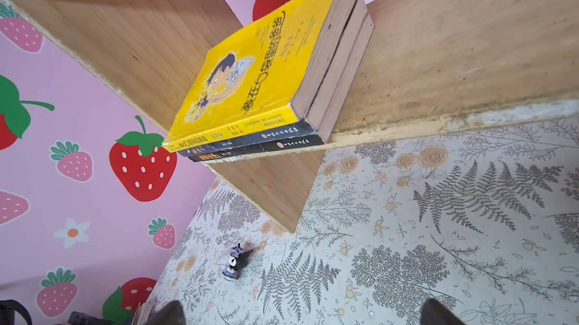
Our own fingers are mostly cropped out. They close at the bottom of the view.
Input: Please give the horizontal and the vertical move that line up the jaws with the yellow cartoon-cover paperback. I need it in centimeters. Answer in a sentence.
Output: Jog 5.2 centimetres left and 5.3 centimetres up.
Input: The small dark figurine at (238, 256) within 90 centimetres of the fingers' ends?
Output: Yes
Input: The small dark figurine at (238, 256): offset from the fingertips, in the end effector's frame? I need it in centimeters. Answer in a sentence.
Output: Move 11.8 centimetres left, 24.2 centimetres down and 28.4 centimetres forward.
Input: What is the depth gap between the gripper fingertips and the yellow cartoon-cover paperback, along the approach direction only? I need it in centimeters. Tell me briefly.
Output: Around 16.1 centimetres forward.
